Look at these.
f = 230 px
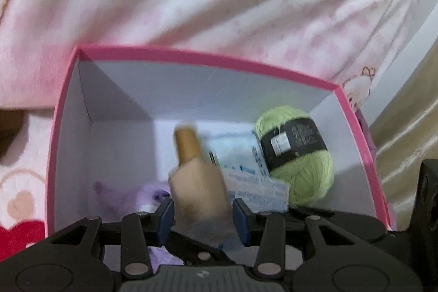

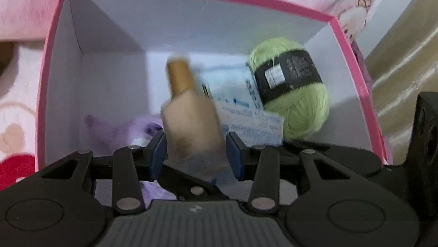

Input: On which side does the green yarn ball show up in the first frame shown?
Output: Right
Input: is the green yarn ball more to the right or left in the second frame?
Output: Right
